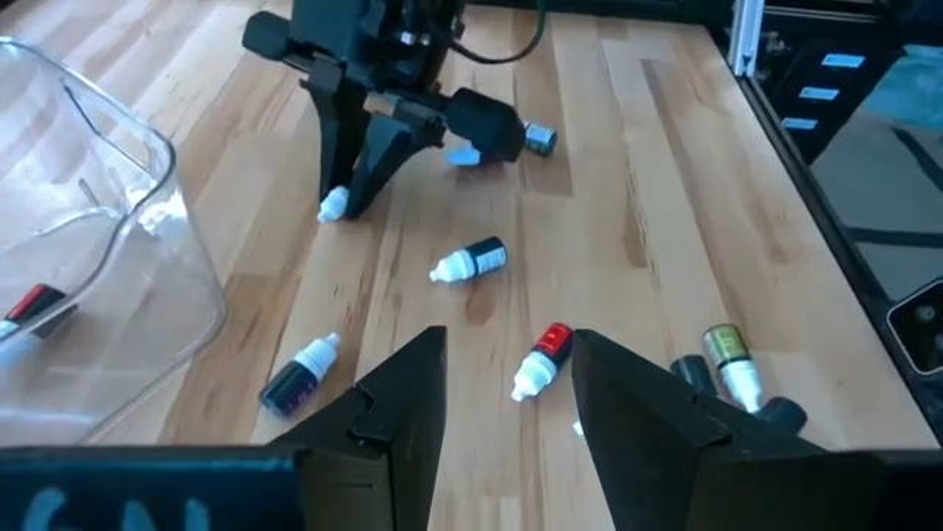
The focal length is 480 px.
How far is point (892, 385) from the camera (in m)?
0.275
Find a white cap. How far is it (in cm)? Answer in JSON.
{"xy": [335, 201], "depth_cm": 31.1}
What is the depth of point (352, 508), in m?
0.042
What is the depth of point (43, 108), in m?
0.375
